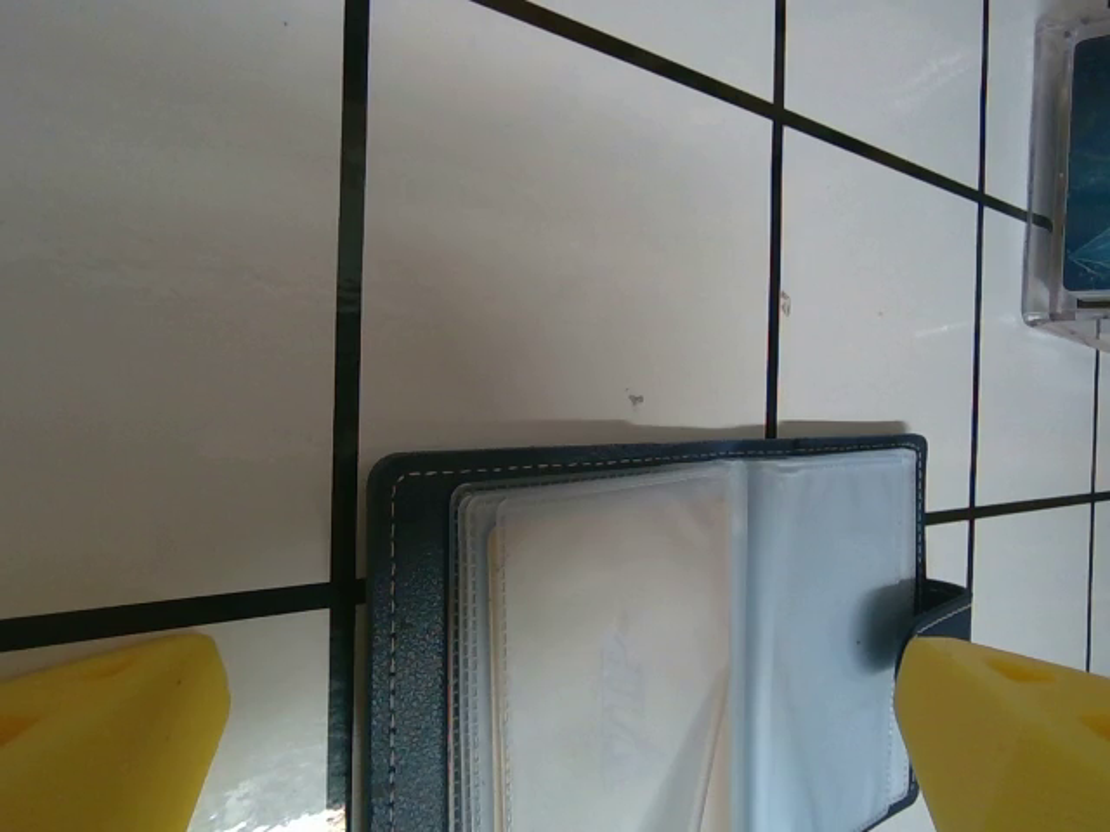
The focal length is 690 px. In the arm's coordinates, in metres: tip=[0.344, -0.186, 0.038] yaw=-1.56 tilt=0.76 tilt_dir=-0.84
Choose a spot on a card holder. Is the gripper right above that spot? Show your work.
Card holder: at (417, 659)
Going straight down, the gripper lands at: (491, 635)
Gap right in the image ≈ -0.012 m
Gap up in the image ≈ -0.002 m
Image right, in the arm's axes = (cos(yaw), sin(yaw)) = (cos(-1.56), sin(-1.56)) = (0.011, -1.000)
Image up, in the arm's axes = (-sin(yaw), cos(yaw)) = (1.000, 0.011)
Move = gap right × image right + gap up × image up = -0.012 × (0.011, -1.000) + (-0.002) × (1.000, 0.011) = (-0.002, 0.012) m
New position = tip + move = (0.344, -0.186) + (-0.002, 0.012) = (0.342, -0.174) m
Length of the move = √((-0.002)² + 0.012²) = 0.012 m
Lined up (within 0.02 m)? 0.012 < 0.02, so yes
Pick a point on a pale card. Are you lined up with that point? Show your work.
Pale card: at (607, 659)
Going straight down, the gripper lands at: (491, 635)
Gap right in the image ≈ 0.023 m
Gap up in the image ≈ -0.008 m
Image right, in the arm's axes = (cos(yaw), sin(yaw)) = (cos(-1.56), sin(-1.56)) = (0.011, -1.000)
Image up, in the arm's axes = (-sin(yaw), cos(yaw)) = (1.000, 0.011)
Move = gap right × image right + gap up × image up = 0.023 × (0.011, -1.000) + (-0.008) × (1.000, 0.011) = (-0.008, -0.023) m
New position = tip + move = (0.344, -0.186) + (-0.008, -0.023) = (0.336, -0.209) m
Length of the move = √((-0.008)² + (-0.023)²) = 0.024 m
Lined up (within 0.02 m)? 0.024 ≥ 0.02, so no
